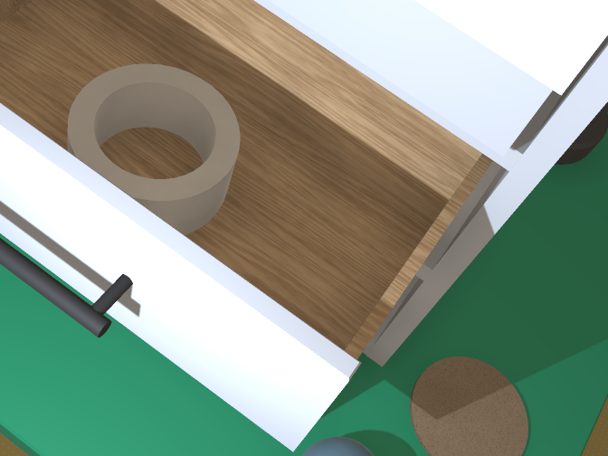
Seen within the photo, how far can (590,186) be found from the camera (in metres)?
0.87

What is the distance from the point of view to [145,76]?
0.54m

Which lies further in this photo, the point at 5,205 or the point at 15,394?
the point at 15,394

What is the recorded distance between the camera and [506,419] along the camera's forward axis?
2.303ft

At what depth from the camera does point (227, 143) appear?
527 mm

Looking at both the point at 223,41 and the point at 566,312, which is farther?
the point at 566,312

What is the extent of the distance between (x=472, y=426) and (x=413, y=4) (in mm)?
399

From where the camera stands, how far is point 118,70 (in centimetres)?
53.7

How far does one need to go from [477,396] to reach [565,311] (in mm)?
139

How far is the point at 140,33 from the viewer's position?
2.038 ft

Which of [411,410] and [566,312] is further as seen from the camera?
[566,312]

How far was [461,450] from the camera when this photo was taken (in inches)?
26.69

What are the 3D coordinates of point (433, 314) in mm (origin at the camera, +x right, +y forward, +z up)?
(117, 743, -78)

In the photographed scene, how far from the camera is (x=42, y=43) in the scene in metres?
0.59

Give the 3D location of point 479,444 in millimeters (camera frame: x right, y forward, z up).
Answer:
(146, 684, -179)

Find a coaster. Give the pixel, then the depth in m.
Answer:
(468,410), 0.698 m

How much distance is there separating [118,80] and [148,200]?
92 mm

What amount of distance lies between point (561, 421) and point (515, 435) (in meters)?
0.05
